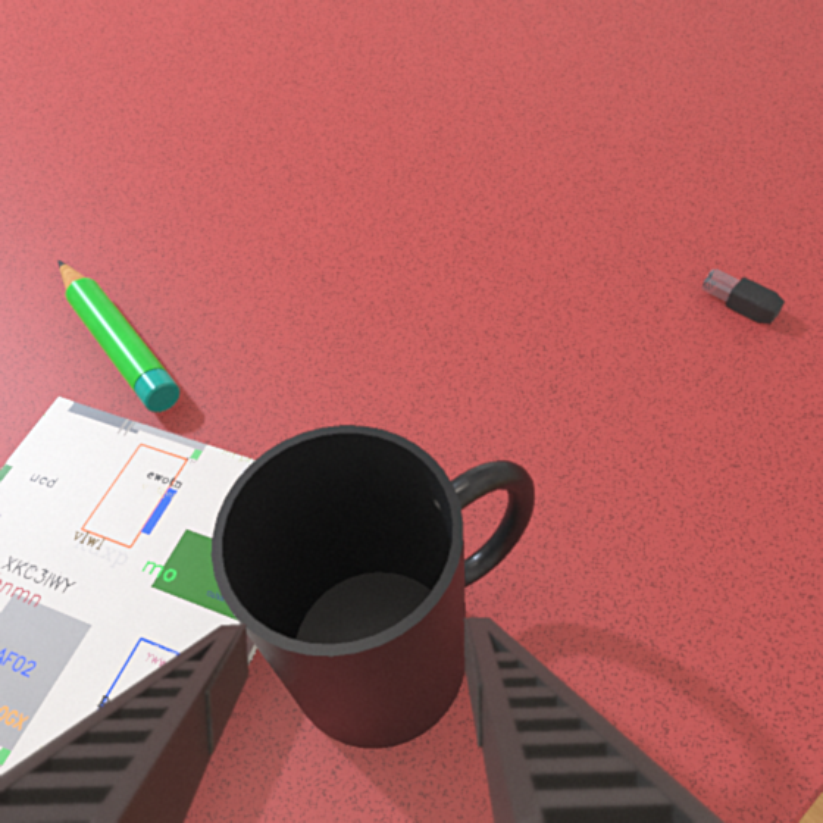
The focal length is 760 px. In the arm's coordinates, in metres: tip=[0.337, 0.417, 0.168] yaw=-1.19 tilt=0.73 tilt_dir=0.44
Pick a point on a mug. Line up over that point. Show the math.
Mug: pixel (360, 570)
Going straight down, the gripper lands at: (419, 811)
Offset right in the image ≈ -0.023 m
Offset up in the image ≈ 0.091 m
Image right, in the arm's axes = (cos(yaw), sin(yaw)) = (cos(-1.19), sin(-1.19)) = (0.372, -0.928)
Image up, in the arm's axes = (-sin(yaw), cos(yaw)) = (0.928, 0.372)
Move = offset right × image right + offset up × image up = -0.023 × (0.372, -0.928) + 0.091 × (0.928, 0.372) = (0.076, 0.055) m
Target = tip + move = (0.337, 0.417) + (0.076, 0.055) = (0.413, 0.472) m
Distance to move = √(0.076² + 0.055²) = 0.094 m
Lined up already (within 0.02 m)? 0.094 ≥ 0.02, so no
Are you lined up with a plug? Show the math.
Plug: pixel (744, 296)
Going straight down, the gripper lands at: (419, 811)
Offset right in the image ≈ 0.174 m
Offset up in the image ≈ 0.229 m
Image right, in the arm's axes = (cos(yaw), sin(yaw)) = (cos(-1.19), sin(-1.19)) = (0.372, -0.928)
Image up, in the arm's axes = (-sin(yaw), cos(yaw)) = (0.928, 0.372)
Move = offset right × image right + offset up × image up = 0.174 × (0.372, -0.928) + 0.229 × (0.928, 0.372) = (0.277, -0.076) m
Target = tip + move = (0.337, 0.417) + (0.277, -0.076) = (0.614, 0.341) m
Distance to move = √(0.277² + (-0.076)²) = 0.287 m
Lined up (within 0.02 m)? 0.287 ≥ 0.02, so no
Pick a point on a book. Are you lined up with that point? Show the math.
Book: pixel (100, 565)
Going straight down, the gripper lands at: (419, 811)
Offset right in the image ≈ -0.128 m
Offset up in the image ≈ 0.092 m
Image right, in the arm's axes = (cos(yaw), sin(yaw)) = (cos(-1.19), sin(-1.19)) = (0.372, -0.928)
Image up, in the arm's axes = (-sin(yaw), cos(yaw)) = (0.928, 0.372)
Move = offset right × image right + offset up × image up = -0.128 × (0.372, -0.928) + 0.092 × (0.928, 0.372) = (0.038, 0.153) m
Target = tip + move = (0.337, 0.417) + (0.038, 0.153) = (0.375, 0.570) m
Distance to move = √(0.038² + 0.153²) = 0.158 m
Lined up (within 0.02 m)? 0.158 ≥ 0.02, so no
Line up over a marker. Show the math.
Marker: pixel (119, 341)
Going straight down, the gripper lands at: (419, 811)
Offset right in the image ≈ -0.148 m
Offset up in the image ≈ 0.220 m
Image right, in the arm's axes = (cos(yaw), sin(yaw)) = (cos(-1.19), sin(-1.19)) = (0.372, -0.928)
Image up, in the arm's axes = (-sin(yaw), cos(yaw)) = (0.928, 0.372)
Move = offset right × image right + offset up × image up = -0.148 × (0.372, -0.928) + 0.220 × (0.928, 0.372) = (0.149, 0.219) m
Target = tip + move = (0.337, 0.417) + (0.149, 0.219) = (0.486, 0.636) m
Distance to move = √(0.149² + 0.219²) = 0.265 m
Lined up already (within 0.02 m)? 0.265 ≥ 0.02, so no
